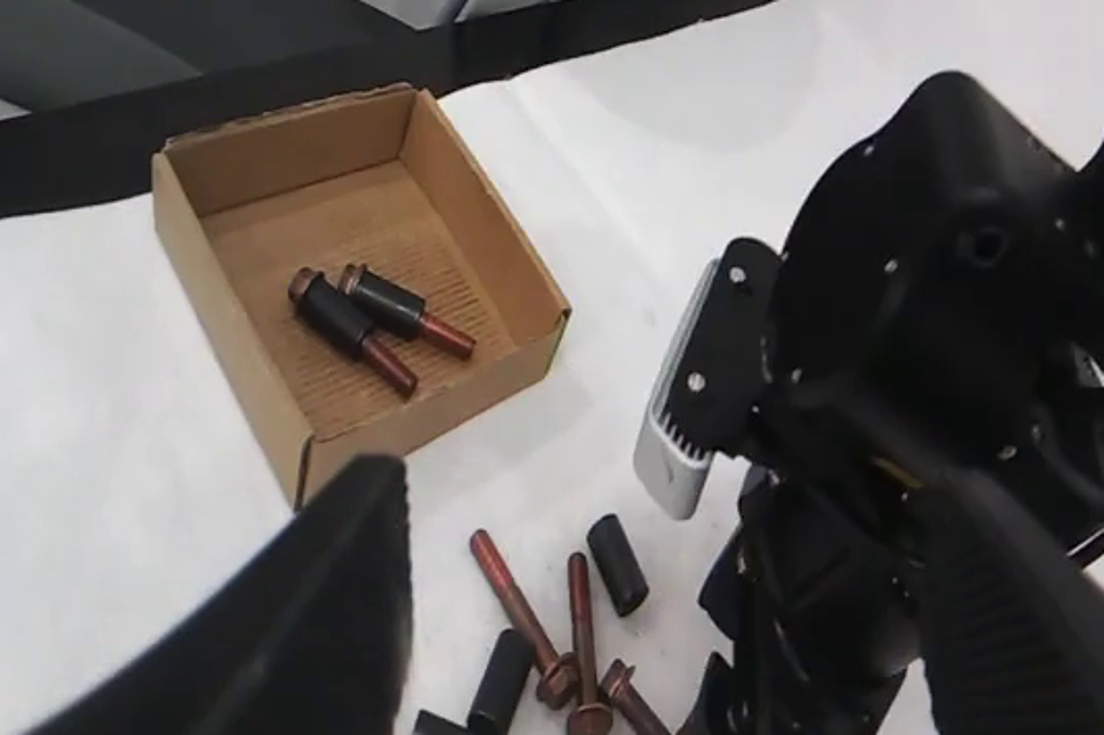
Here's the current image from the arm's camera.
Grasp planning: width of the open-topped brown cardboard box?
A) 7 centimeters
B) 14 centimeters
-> B)
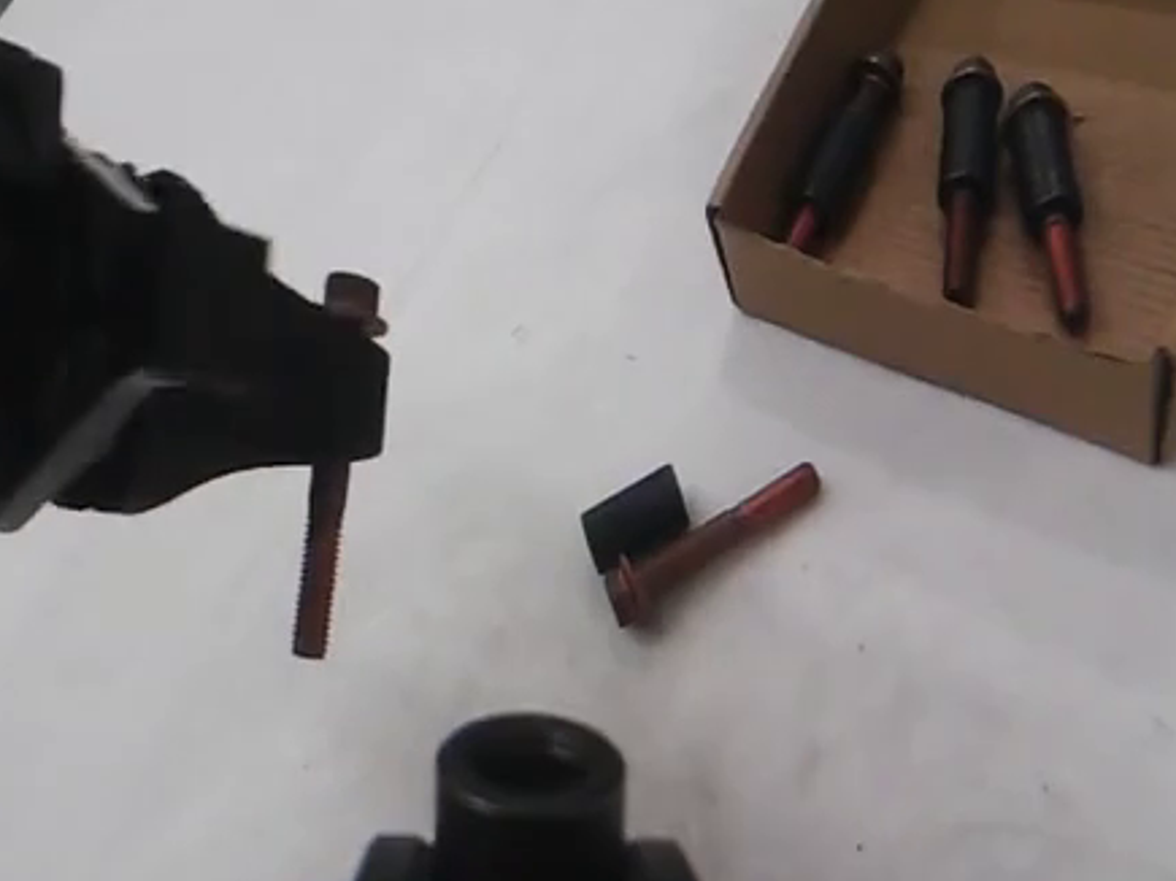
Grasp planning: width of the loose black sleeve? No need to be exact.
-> 2 centimeters.
